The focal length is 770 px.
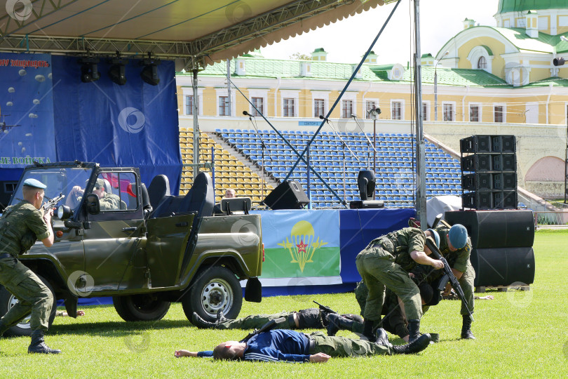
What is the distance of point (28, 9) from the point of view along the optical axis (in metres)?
14.2

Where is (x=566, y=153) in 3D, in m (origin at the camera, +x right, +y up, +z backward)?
(16.94, 2.17, -46.44)

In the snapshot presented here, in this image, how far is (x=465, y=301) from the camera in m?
9.31

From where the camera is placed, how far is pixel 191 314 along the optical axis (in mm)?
10688

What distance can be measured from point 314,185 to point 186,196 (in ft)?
72.2

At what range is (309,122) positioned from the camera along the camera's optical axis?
43469mm

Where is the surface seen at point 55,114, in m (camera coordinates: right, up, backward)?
(-5.25, 1.72, -17.78)

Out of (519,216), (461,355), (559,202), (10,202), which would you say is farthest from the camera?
(559,202)

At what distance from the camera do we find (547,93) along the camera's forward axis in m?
64.1

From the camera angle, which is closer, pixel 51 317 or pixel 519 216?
pixel 51 317

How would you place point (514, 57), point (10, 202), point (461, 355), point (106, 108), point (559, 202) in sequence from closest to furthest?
point (461, 355) < point (10, 202) < point (106, 108) < point (559, 202) < point (514, 57)

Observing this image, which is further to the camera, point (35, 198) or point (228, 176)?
point (228, 176)

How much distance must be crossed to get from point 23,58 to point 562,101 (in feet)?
183

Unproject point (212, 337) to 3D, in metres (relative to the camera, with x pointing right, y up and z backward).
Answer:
(-0.90, -1.86, -9.73)

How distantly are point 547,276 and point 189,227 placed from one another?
33.0 feet

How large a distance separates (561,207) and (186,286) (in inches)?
1707

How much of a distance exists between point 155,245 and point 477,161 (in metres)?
7.18

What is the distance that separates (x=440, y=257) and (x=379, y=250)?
2.32ft

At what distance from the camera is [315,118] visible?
44406 mm

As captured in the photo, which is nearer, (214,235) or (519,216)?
(214,235)

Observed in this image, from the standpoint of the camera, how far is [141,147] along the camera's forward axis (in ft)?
61.5

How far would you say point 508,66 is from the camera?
221 feet

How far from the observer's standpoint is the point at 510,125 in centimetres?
5328
